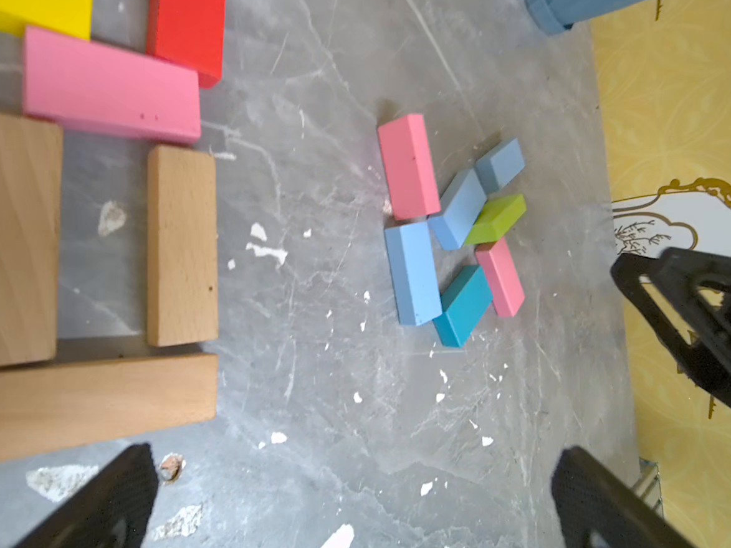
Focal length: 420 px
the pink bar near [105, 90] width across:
3.2cm
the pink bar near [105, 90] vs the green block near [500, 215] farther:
The green block
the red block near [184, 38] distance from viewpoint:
18.1cm
